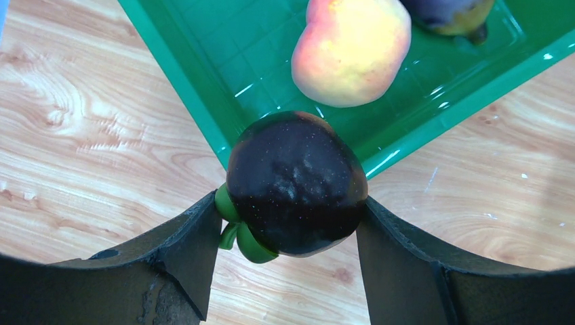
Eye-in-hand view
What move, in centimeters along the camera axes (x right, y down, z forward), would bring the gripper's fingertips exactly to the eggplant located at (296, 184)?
(0.3, -1.0, -4.0)
